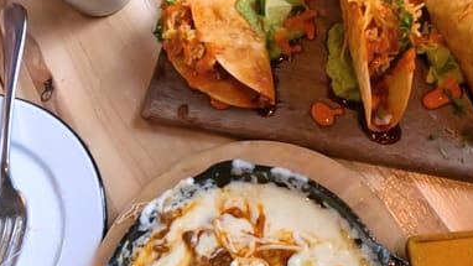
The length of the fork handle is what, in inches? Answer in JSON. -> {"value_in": 5.0}
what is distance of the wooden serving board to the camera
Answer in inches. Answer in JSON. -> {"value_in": 23.9}
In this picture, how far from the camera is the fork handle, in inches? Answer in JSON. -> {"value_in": 24.8}
